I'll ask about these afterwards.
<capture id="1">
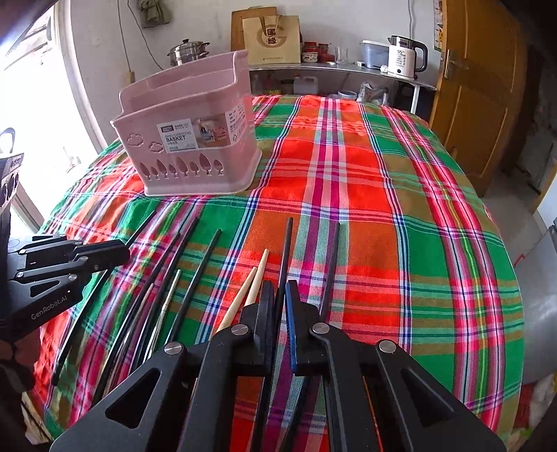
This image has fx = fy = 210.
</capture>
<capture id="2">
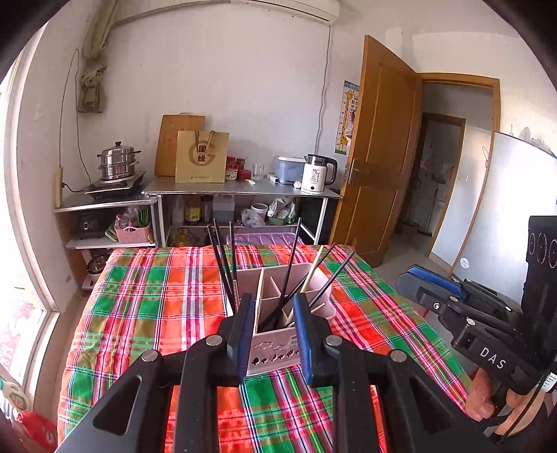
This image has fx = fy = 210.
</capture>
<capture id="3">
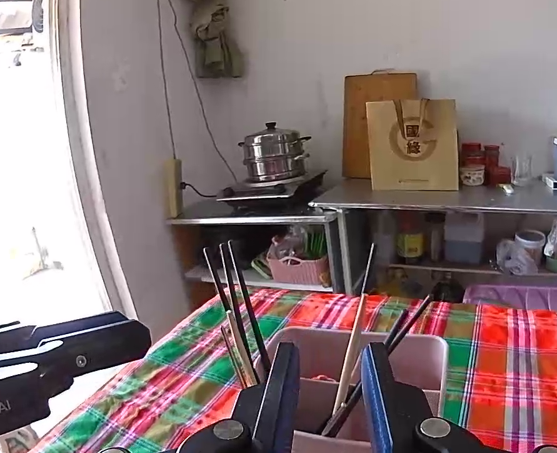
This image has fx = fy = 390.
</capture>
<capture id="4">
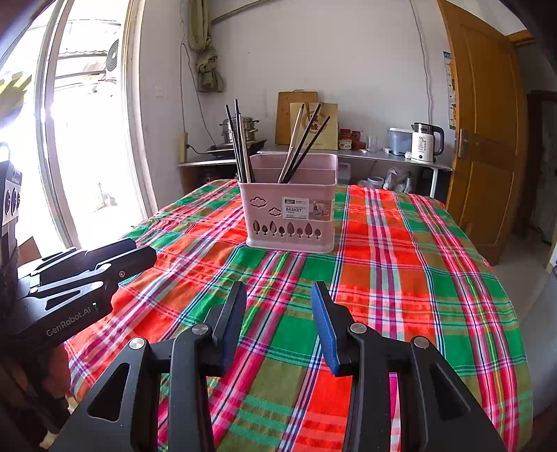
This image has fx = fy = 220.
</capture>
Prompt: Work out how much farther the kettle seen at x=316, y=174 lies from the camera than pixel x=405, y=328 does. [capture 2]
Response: Approximately 82.5 cm.

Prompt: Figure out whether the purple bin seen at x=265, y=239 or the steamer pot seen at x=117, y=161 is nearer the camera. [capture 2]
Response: The steamer pot.

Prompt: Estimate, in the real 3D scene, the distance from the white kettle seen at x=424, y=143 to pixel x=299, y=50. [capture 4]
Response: Approximately 115.7 cm.

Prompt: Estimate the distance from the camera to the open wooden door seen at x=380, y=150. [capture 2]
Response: Approximately 130.5 cm.

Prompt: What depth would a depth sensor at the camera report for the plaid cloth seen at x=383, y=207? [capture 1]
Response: Approximately 18.4 cm.

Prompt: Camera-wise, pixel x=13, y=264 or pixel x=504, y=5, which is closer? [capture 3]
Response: Pixel x=504, y=5.

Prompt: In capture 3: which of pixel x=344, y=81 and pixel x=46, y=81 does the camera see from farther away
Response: Pixel x=344, y=81.

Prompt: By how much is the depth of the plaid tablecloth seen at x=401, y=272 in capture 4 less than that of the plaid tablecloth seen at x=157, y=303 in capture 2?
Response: 11.5 cm.

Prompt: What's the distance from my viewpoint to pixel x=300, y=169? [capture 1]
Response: Approximately 23.3 cm.

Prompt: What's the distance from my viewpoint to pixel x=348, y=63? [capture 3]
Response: Approximately 151.9 cm.

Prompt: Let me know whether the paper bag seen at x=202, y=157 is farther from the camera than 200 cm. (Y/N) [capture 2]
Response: N.

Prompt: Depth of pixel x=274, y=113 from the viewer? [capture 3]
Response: Approximately 173.4 cm.

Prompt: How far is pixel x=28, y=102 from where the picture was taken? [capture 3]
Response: Approximately 177.2 cm.

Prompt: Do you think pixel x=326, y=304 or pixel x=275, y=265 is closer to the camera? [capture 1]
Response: Pixel x=326, y=304.

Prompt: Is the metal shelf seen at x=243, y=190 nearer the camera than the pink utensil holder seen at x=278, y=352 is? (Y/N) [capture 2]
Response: N.

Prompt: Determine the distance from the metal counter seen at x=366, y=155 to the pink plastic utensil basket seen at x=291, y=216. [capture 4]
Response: Approximately 108.8 cm.

